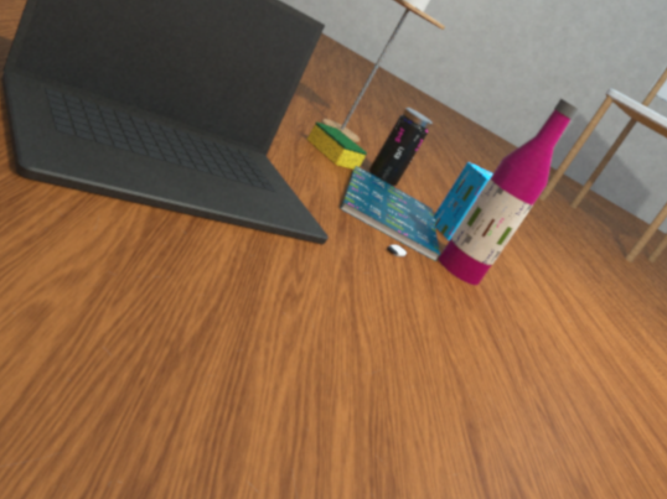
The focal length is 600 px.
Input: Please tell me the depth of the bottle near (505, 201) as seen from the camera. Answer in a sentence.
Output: The distance from the camera to the bottle near (505, 201) is 85.0cm.
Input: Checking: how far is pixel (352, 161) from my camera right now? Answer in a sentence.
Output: The z-distance from the camera to pixel (352, 161) is 112.3cm.
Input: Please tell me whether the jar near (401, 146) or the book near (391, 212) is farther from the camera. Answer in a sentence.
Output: Out of the jar near (401, 146) and the book near (391, 212), the one further from the camera is the jar.
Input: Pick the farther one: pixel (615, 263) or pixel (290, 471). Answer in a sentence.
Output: Of the two, pixel (615, 263) and pixel (290, 471), the farther is pixel (615, 263).
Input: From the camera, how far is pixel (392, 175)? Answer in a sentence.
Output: The z-distance from the camera to pixel (392, 175) is 115.1cm.
